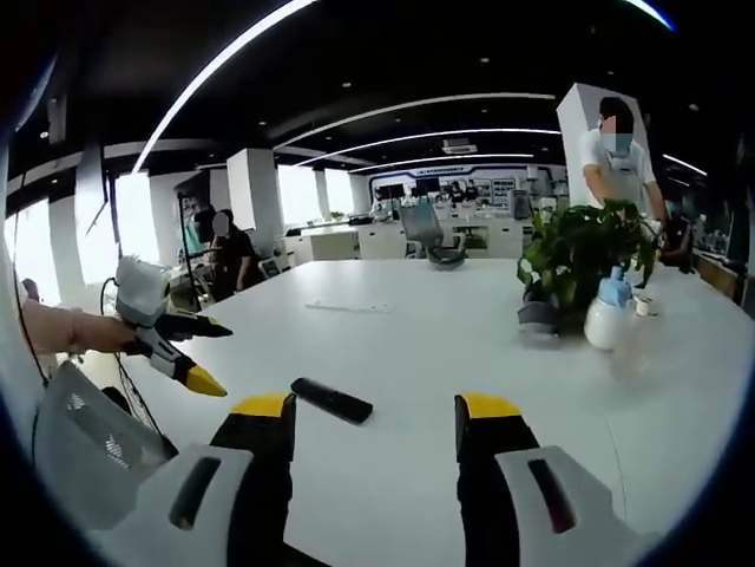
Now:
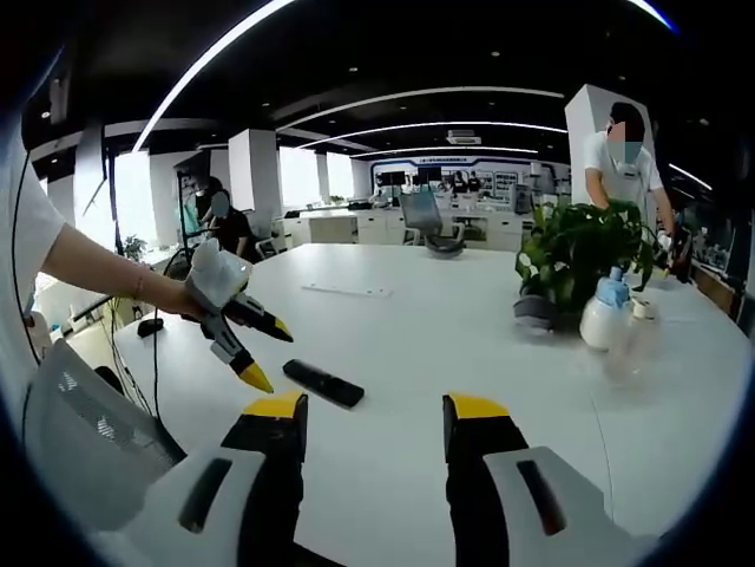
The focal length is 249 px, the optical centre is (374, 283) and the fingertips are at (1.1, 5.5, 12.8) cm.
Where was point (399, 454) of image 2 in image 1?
[408, 465]
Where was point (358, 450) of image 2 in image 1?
[367, 464]
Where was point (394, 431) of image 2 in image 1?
[403, 444]
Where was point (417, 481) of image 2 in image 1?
[425, 492]
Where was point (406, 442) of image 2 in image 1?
[415, 453]
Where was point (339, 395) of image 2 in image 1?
[347, 411]
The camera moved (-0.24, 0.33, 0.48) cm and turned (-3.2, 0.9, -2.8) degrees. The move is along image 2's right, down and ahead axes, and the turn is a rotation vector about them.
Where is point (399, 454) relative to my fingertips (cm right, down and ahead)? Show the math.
In image 1: (408, 465)
Lens distortion: too large to triangulate
Depth by eye ≈ 24.4 cm
Right of the camera ≈ 2.9 cm
Down from the camera ≈ 20.2 cm
Offset = (right, down, depth) − fingertips = (2.9, 20.2, 24.4) − (1.1, 5.5, 12.8) = (1.8, 14.7, 11.6) cm
Between the fingers? no
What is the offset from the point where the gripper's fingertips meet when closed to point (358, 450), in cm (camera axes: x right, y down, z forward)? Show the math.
In image 1: (367, 464)
Lens distortion: too large to triangulate
Depth by eye ≈ 25.2 cm
Right of the camera ≈ -2.0 cm
Down from the camera ≈ 20.2 cm
Offset = (right, down, depth) − fingertips = (-2.0, 20.2, 25.2) − (1.1, 5.5, 12.8) = (-3.1, 14.7, 12.4) cm
Between the fingers? no
